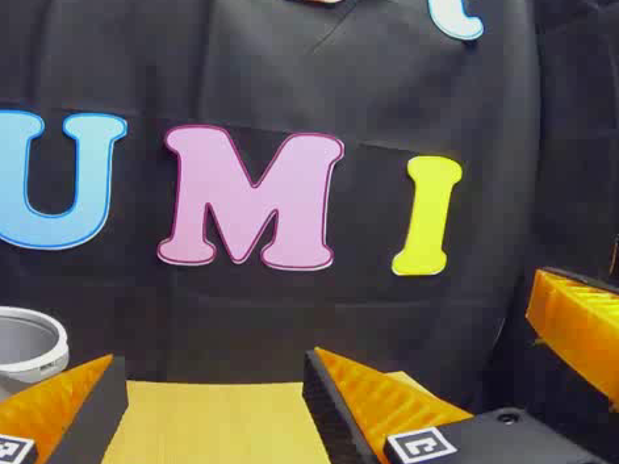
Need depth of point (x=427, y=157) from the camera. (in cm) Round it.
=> 91 cm
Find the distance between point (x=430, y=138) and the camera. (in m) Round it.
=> 0.91 m
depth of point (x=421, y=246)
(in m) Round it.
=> 0.93 m
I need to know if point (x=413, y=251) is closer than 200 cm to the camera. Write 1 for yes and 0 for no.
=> 1
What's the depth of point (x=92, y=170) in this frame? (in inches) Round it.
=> 27 in
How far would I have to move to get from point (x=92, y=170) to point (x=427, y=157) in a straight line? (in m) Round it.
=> 0.70 m
